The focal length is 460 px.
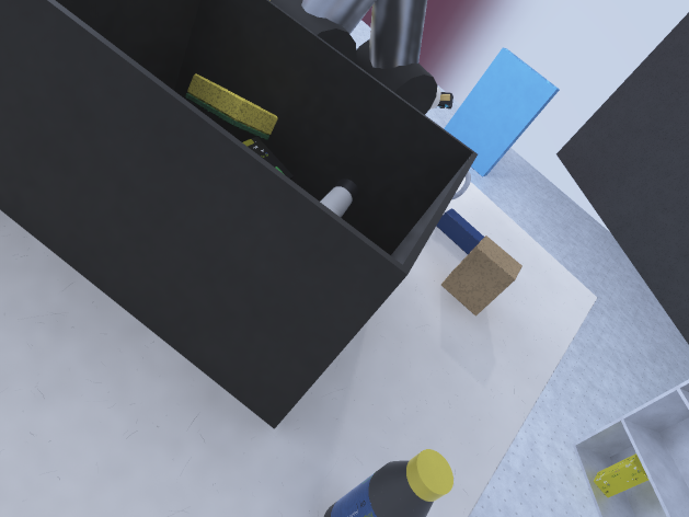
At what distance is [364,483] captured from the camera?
34.8cm

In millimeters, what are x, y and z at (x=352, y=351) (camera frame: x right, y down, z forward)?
(9, 108, 530)

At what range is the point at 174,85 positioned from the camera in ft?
2.111

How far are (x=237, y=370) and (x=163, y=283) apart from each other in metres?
0.098

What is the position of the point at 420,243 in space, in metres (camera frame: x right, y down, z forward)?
(0.053, -0.010, 0.322)

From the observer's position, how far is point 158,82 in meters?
0.299

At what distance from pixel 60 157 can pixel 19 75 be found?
0.064 m

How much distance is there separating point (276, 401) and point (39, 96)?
30.6 centimetres

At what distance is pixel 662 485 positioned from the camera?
62.73 inches

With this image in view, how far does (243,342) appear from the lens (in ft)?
1.242

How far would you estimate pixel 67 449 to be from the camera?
1.073 ft

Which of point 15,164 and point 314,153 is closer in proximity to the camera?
point 15,164

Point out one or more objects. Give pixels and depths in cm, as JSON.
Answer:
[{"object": "sponge", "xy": [231, 107], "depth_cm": 49.1}, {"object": "bottle", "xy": [397, 491], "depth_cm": 31.4}, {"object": "block", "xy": [459, 230], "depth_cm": 82.8}, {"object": "box", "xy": [482, 275], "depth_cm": 67.8}]

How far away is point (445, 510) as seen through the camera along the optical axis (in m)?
0.445

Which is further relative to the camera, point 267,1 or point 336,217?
point 267,1

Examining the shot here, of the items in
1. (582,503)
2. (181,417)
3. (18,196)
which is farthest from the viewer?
(582,503)

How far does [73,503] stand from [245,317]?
0.551 ft

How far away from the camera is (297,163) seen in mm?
624
